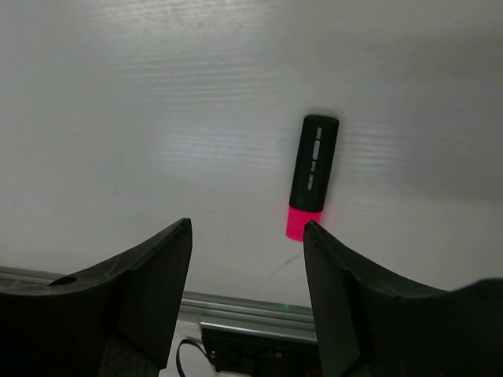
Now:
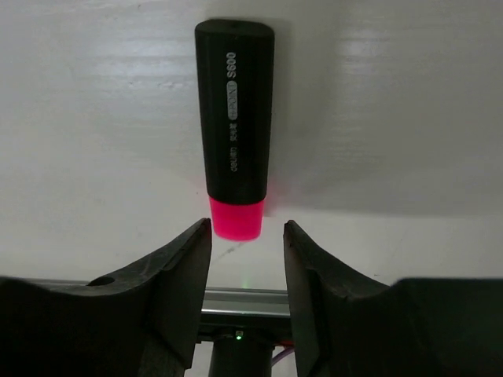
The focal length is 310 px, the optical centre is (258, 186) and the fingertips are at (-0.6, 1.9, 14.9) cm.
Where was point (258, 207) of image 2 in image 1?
[318, 216]
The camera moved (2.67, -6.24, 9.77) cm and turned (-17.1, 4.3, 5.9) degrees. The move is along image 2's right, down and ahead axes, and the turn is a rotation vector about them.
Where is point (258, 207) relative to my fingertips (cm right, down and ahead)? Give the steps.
Same point in image 1: (318, 216)
Lens distortion: small
With the camera's turn undone = (318, 216) rotated by (17.1, -4.3, -5.9) degrees = (293, 118)
Parallax in y = 118 - 207 = -89 px
Pixels from centre = 118 - 186 = -68 px
Depth = (focal length * move down - pixels from centre * move ahead) / parallax = (310 * (-6.24) - (-68) * 9.77) / (-89) = (-1934.4 - (-664.36)) / (-89) = -1270.04 / (-89) = 14.3 cm
Right of the camera = (x - centre x) * depth / focal length = (258 - 258) * 14.3 / 310 = 0.0 cm
Down from the camera = (y - centre y) * depth / focal length = (207 - 186) * 14.3 / 310 = 1.0 cm
From the fingertips = (right, down, depth) - fingertips = (0.0, 1.0, 14.3) - (-0.6, 1.9, 14.9) = (0.6, -0.9, -0.6) cm
Would closing now pinch that exact spot? maybe
